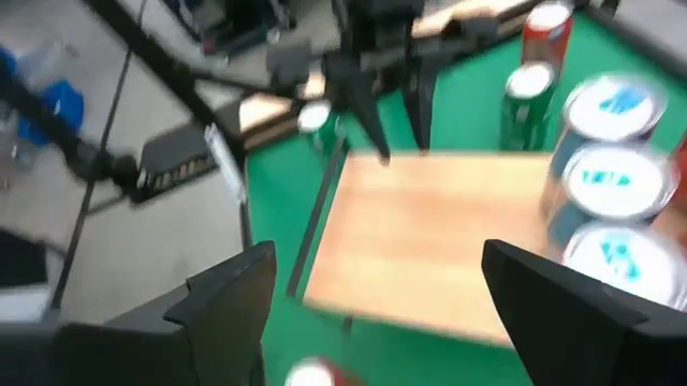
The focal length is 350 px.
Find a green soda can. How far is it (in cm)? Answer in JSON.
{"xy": [318, 128], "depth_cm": 53.9}
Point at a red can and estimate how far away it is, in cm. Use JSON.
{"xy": [547, 30], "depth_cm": 49.2}
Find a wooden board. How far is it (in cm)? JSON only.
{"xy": [421, 208], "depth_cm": 38.5}
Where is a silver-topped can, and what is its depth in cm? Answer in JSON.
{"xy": [620, 178], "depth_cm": 20.2}
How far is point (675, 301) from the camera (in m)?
0.164
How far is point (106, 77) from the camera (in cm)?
330.3
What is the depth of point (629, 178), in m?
0.200
